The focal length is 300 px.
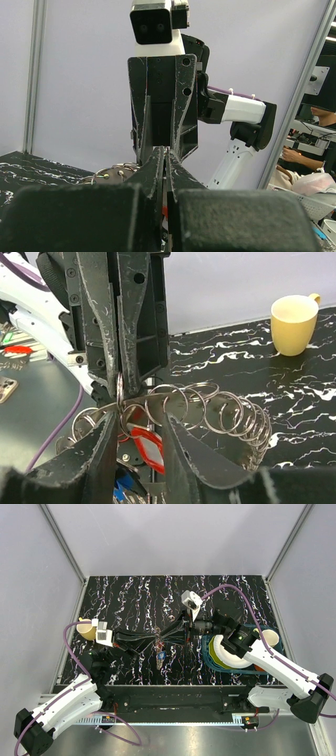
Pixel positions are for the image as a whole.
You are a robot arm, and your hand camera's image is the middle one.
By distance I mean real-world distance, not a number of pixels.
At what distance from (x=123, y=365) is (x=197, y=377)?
0.496 meters

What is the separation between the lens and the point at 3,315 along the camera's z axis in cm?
47.6

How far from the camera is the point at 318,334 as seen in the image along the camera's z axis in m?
0.659

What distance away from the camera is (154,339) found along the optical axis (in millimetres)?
206

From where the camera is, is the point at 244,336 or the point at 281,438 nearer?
the point at 281,438

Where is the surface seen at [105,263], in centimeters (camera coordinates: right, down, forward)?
(-3.9, -7.1, 17.9)

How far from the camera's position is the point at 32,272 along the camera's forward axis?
40.3 centimetres

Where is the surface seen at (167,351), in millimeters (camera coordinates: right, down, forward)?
(-1, -19, 216)

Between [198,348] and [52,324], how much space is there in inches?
15.14

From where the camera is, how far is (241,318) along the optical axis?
80.7 cm

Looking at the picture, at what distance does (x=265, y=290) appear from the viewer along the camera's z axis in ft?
2.440

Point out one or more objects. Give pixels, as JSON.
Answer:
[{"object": "keyring", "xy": [220, 413]}, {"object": "red key", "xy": [146, 447]}, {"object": "blue key", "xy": [123, 485]}]

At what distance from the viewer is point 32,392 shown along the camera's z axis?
73.8cm

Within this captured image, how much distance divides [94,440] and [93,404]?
0.586 meters

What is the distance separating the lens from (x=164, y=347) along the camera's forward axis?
0.215 meters

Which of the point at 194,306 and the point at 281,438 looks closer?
the point at 281,438

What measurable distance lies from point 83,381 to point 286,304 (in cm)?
41.5

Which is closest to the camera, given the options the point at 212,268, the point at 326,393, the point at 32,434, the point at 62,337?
the point at 62,337
